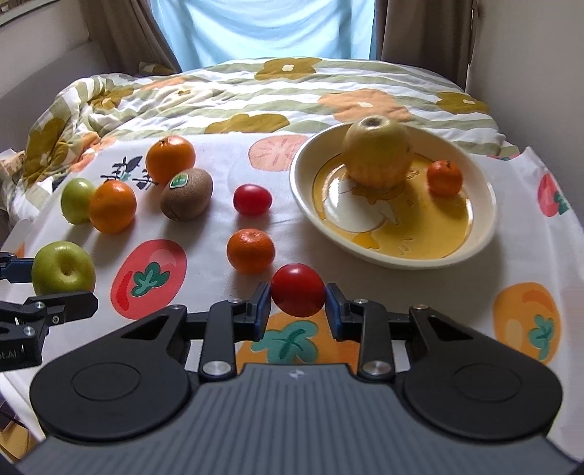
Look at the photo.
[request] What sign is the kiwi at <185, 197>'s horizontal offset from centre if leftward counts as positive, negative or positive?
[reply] positive
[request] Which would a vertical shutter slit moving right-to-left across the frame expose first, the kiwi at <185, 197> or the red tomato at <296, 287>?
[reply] the red tomato
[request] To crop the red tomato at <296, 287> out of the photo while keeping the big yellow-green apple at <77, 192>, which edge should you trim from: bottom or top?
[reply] bottom
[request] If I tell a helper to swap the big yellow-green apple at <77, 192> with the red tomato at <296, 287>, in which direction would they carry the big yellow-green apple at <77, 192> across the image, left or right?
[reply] right
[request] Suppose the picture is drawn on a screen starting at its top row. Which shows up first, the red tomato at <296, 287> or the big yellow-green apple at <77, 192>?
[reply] the big yellow-green apple
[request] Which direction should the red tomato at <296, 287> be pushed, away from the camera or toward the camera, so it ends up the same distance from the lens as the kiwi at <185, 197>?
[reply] away from the camera
